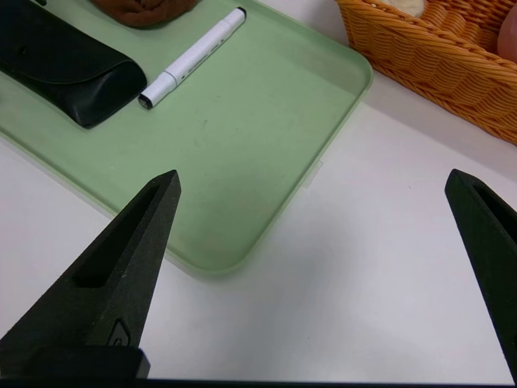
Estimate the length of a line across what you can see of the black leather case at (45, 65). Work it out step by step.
Physical size ≈ 6.6 cm
Endpoints: (31, 89), (71, 26)
Apparent size = √((71 − 31)² + (89 − 26)²) = 75 px
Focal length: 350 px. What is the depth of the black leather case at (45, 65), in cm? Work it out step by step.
Depth = focal length × physical size / apparent size = 350 × 6.6 / 75 = 30.8 cm
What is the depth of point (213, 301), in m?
0.257
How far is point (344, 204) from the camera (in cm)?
29.9
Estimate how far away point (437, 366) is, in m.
0.250
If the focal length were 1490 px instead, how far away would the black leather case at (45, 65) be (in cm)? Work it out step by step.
Depth = focal length × physical size / apparent size = 1490 × 6.6 / 75 = 131.1 cm
